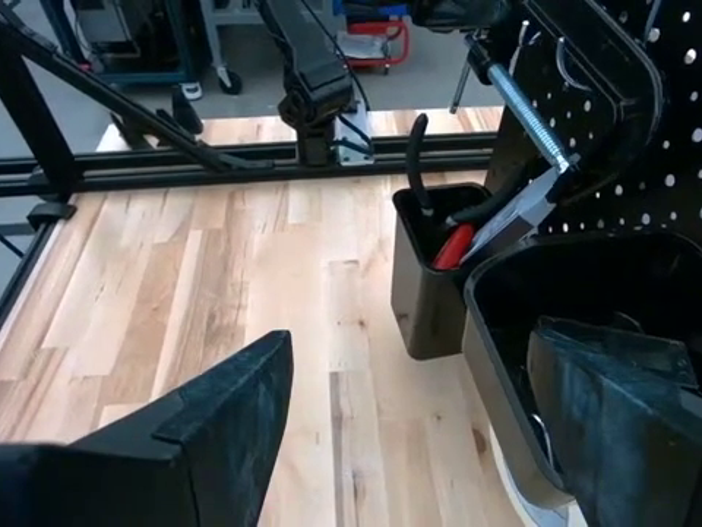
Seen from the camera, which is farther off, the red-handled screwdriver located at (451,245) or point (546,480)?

the red-handled screwdriver located at (451,245)

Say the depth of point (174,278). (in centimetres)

around 58.1 centimetres

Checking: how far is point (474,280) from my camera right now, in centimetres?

around 19.9 centimetres

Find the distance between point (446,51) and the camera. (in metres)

around 2.749 metres

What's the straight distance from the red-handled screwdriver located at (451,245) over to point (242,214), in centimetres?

around 36.9 centimetres

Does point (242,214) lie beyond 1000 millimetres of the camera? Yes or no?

no

